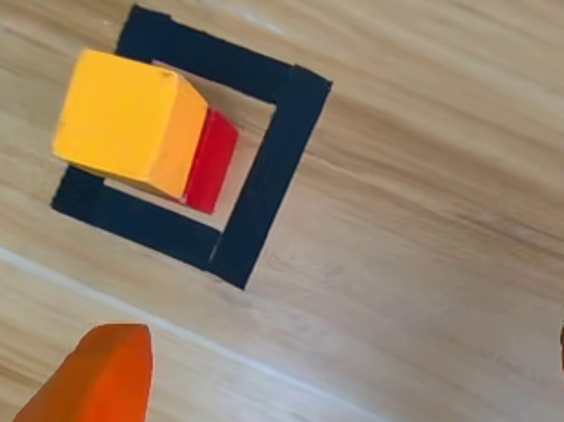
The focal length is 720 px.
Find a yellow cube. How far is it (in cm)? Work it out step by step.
Pixel: (133, 115)
Endpoints: (67, 99), (198, 142)
Span in the image = sqrt((198 - 67)^2 + (142 - 99)^2) = 138 px
True span ≈ 4.9 cm
Depth = focal length * true span / span in the image = 720 * 4.9 / 138 = 25.6 cm
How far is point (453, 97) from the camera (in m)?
0.316
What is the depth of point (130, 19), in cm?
33.2
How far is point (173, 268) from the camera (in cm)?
33.0
